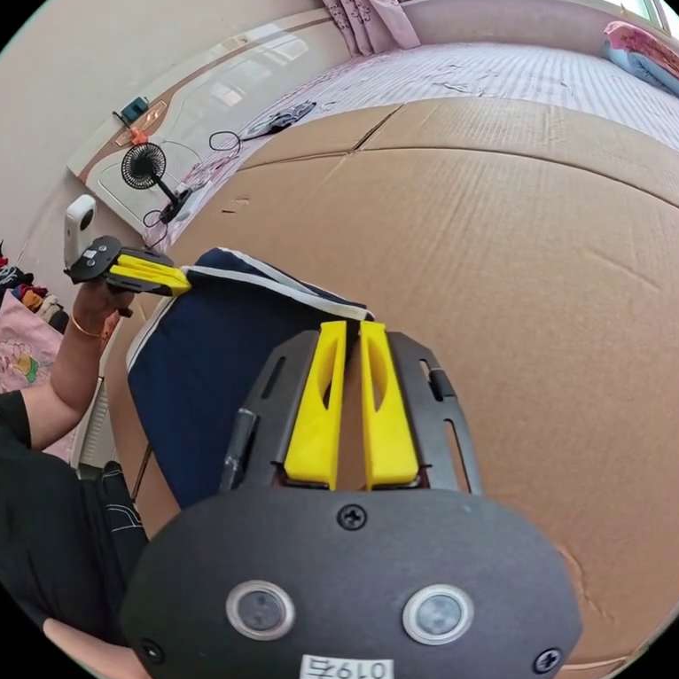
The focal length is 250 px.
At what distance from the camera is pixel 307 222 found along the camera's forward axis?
15.53 inches

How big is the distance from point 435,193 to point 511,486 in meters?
0.352

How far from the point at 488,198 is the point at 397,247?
144 millimetres

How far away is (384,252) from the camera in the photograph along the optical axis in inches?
11.48

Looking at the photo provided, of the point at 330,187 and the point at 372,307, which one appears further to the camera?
the point at 330,187

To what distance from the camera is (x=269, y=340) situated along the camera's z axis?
275 millimetres

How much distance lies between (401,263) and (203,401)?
0.989ft

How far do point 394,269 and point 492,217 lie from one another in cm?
14.0

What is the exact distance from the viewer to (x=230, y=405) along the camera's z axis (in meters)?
0.269

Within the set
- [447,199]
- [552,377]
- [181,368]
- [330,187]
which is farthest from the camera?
[330,187]

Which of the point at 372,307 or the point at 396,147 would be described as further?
the point at 396,147

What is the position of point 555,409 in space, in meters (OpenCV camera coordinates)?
(0.172, 0.059, 0.150)

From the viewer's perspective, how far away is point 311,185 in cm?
45.2

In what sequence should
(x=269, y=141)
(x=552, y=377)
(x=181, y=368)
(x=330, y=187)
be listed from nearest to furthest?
(x=552, y=377) → (x=181, y=368) → (x=330, y=187) → (x=269, y=141)

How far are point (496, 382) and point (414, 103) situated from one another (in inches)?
28.67

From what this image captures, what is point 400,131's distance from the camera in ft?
1.354

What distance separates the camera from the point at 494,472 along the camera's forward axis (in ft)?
0.510

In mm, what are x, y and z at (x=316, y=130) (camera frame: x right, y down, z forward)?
(-84, -667, 628)

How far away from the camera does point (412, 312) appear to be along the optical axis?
0.243 meters

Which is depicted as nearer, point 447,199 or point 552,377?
point 552,377

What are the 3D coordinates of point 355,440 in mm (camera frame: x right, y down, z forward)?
(14, 92, 215)

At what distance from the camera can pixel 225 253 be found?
1.338 feet

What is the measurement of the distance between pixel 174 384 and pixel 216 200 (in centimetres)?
68.3
